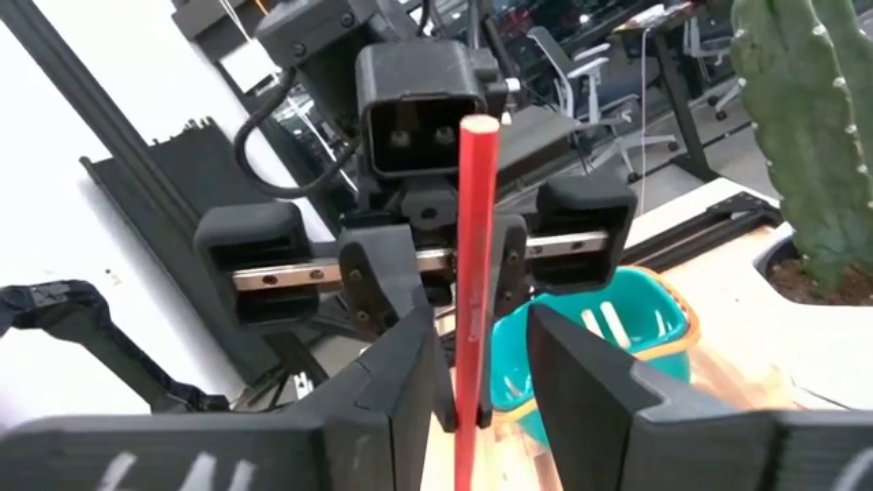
To drag the basket at pixel (662, 340) toward the middle of the image, which side of it do you hold, left or right? Format: JSON
=> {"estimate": "left"}
If the white pot at pixel (820, 338) were dragged vertically to the bottom of the photo, would the bottom-left quarter contain it? Format: JSON
=> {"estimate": "no"}
